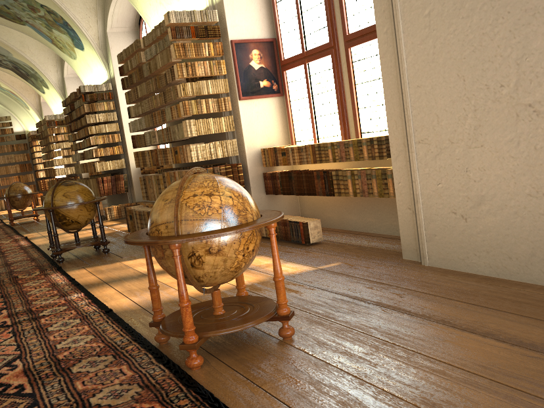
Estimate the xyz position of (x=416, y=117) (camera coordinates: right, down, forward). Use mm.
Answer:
(1502, -896, 6045)

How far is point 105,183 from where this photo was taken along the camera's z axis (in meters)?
16.7

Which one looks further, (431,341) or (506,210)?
(506,210)

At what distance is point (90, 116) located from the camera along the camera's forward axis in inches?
648

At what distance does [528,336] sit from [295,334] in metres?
1.75

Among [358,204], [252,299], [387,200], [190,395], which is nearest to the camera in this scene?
[190,395]

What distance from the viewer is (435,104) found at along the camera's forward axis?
5.77 meters

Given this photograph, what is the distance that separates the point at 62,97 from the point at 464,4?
2141cm

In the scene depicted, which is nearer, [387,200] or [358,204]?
[387,200]

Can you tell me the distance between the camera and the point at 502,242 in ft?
17.4

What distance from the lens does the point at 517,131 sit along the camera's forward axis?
4972mm

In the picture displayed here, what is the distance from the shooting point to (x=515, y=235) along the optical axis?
17.0ft

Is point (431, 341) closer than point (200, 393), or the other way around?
point (200, 393)

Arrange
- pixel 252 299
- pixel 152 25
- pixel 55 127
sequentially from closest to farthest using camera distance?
pixel 252 299, pixel 152 25, pixel 55 127

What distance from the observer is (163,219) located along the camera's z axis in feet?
14.3

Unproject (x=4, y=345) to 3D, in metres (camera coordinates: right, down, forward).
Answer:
(-2.51, 1.33, 5.52)

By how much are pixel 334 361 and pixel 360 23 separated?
18.1 feet

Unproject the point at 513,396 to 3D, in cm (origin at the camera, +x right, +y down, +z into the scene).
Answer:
(133, 106, 314)

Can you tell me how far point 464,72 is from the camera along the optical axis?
5.38 meters

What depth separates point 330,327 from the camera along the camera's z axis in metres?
4.74

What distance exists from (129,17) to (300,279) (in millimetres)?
12472

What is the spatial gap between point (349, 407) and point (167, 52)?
7.72m

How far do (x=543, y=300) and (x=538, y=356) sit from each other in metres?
1.15
